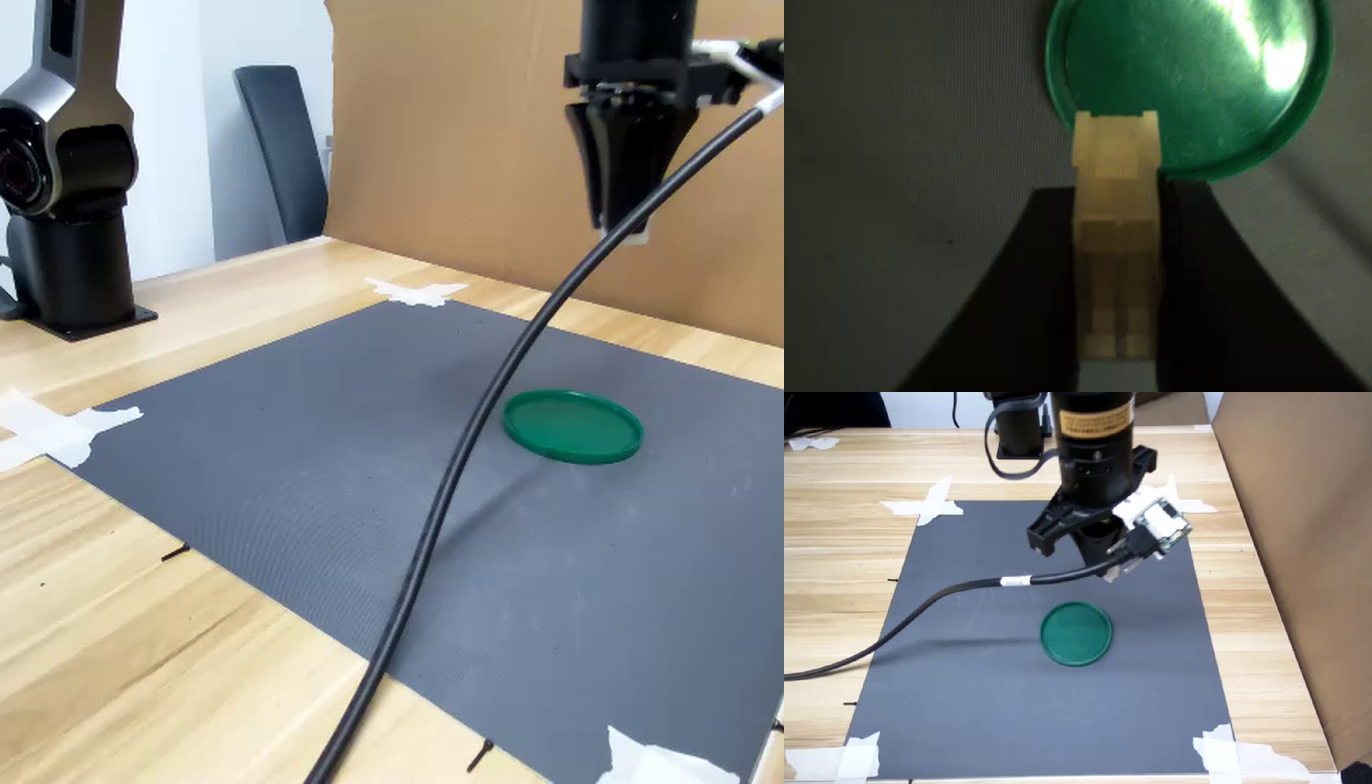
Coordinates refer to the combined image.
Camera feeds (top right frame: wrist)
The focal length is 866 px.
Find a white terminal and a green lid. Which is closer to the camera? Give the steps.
White terminal: at (1114, 236), depth ≈ 10.0 cm
Green lid: at (1189, 40), depth ≈ 30.0 cm
Depths: 10.0 < 30.0
Answer: white terminal
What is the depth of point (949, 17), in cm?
29.0
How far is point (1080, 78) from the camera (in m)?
0.305
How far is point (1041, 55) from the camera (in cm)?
29.5
